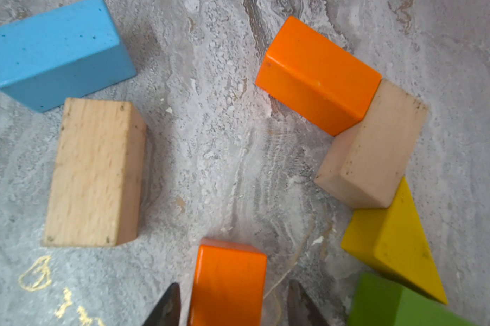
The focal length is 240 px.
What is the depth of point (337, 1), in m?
0.17
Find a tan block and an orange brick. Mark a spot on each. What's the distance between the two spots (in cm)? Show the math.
Tan block: at (95, 173), depth ~ 10.0 cm
Orange brick: at (227, 304), depth ~ 8.5 cm
Difference in the image plane ~ 7.1 cm
Depth difference = 10.0 - 8.5 = 1.5 cm
Distance = sqrt(difference in the image plane**2 + depth difference**2) = sqrt(7.1**2 + 1.5**2) = 7.3 cm
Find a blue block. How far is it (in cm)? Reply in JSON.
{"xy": [56, 53], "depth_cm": 10.8}
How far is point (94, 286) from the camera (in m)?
0.12
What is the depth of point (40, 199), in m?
0.12
